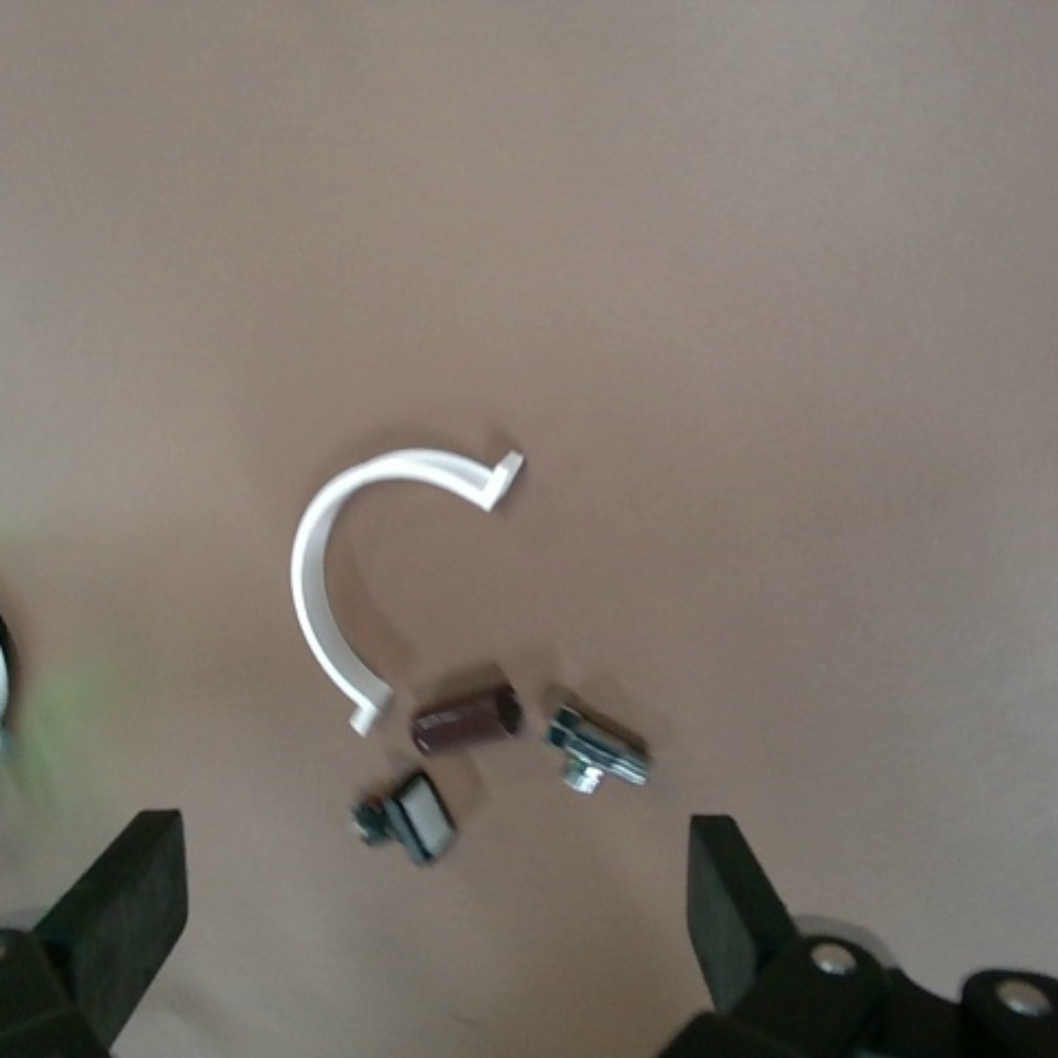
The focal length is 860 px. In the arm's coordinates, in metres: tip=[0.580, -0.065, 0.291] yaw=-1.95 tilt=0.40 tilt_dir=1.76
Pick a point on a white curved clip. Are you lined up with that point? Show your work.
White curved clip: pixel (450, 472)
Spot straight below the gripper: (666, 495)
Gap right in the image ≈ -0.110 m
Gap up in the image ≈ 0.009 m
Image right, in the arm's axes = (cos(yaw), sin(yaw)) = (cos(-1.95), sin(-1.95)) = (-0.370, -0.929)
Image up, in the arm's axes = (-sin(yaw), cos(yaw)) = (0.929, -0.370)
Move = gap right × image right + gap up × image up = -0.110 × (-0.370, -0.929) + 0.009 × (0.929, -0.370) = (0.049, 0.099) m
New position = tip + move = (0.580, -0.065) + (0.049, 0.099) = (0.629, 0.034) m
Length of the move = √(0.049² + 0.099²) = 0.110 m
Lined up (within 0.02 m)? 0.110 ≥ 0.02, so no
